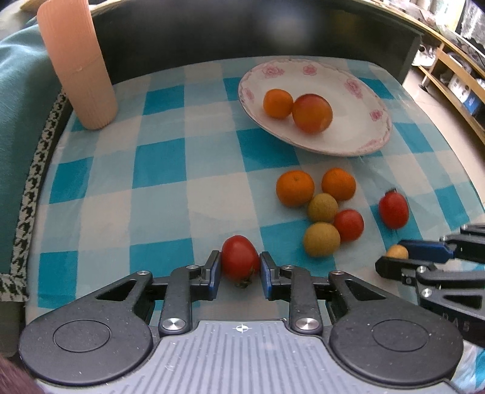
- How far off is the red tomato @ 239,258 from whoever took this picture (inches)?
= 6
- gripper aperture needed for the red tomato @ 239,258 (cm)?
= 3
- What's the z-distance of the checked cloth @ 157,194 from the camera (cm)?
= 20
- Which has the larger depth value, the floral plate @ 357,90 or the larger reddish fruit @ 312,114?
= floral plate
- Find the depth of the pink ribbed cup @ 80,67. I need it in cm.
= 16
